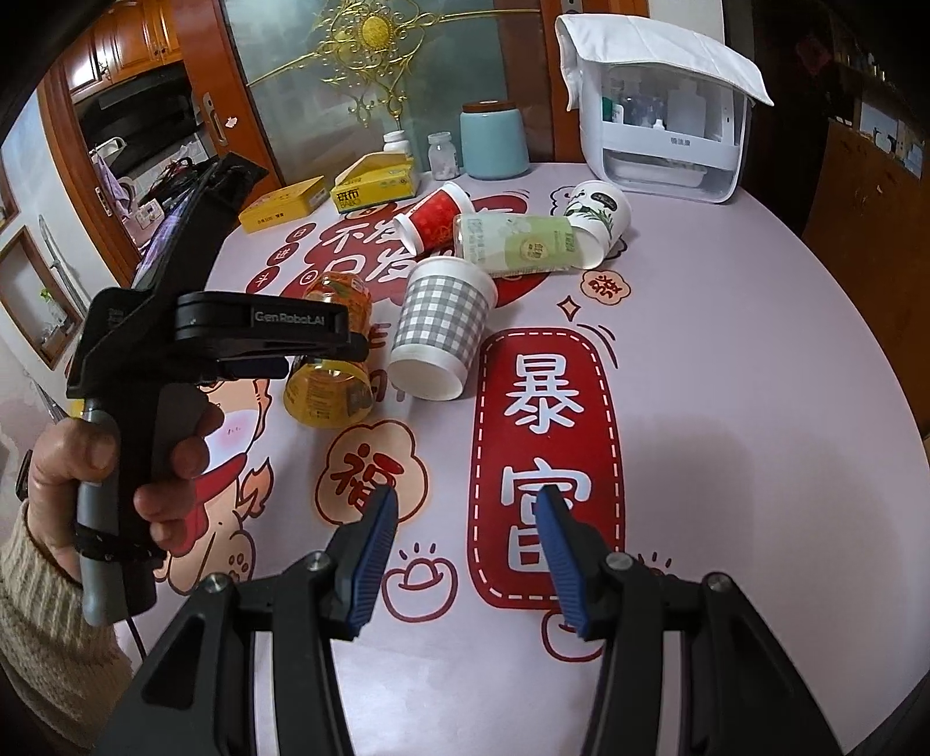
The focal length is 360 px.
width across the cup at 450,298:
2.3 inches
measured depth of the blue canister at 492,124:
16.7 inches
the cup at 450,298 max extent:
4.1 inches
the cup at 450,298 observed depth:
9.0 inches
